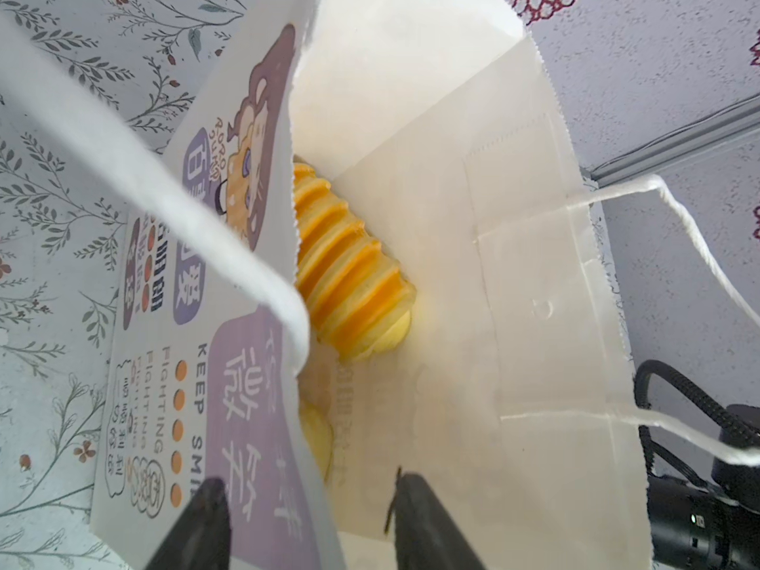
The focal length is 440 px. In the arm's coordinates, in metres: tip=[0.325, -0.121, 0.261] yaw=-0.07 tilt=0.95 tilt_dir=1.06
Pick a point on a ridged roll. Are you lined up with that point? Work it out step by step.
Ridged roll: at (349, 275)
Going straight down, the gripper lands at: (313, 503)
Gap right in the picture ≈ 0.077 m
Gap up in the picture ≈ 0.085 m
Picture right, in the arm's axes = (cos(yaw), sin(yaw)) = (cos(-0.07), sin(-0.07)) = (0.998, -0.070)
Picture up, in the arm's axes = (-sin(yaw), cos(yaw)) = (0.070, 0.998)
Move = gap right × picture right + gap up × picture up = 0.077 × (0.998, -0.070) + 0.085 × (0.070, 0.998) = (0.083, 0.079) m
New position = tip + move = (0.325, -0.121) + (0.083, 0.079) = (0.408, -0.042) m
Distance to move = √(0.083² + 0.079²) = 0.115 m
Lined up (within 0.02 m)? 0.115 ≥ 0.02, so no
